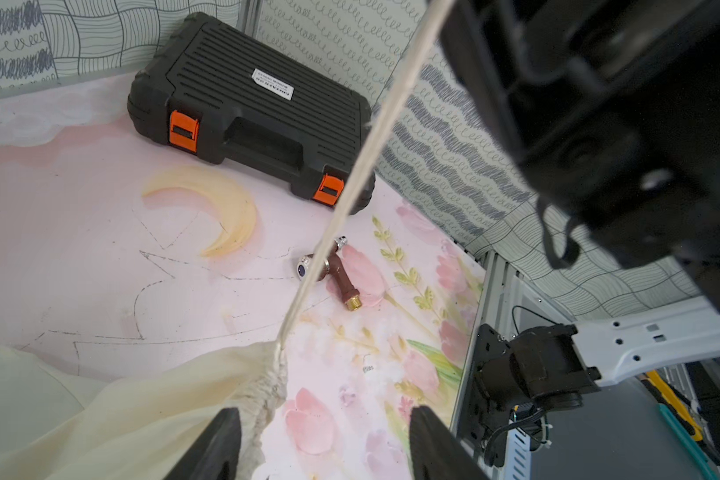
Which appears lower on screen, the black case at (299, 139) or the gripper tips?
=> the gripper tips
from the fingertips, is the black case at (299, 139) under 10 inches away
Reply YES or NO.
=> NO
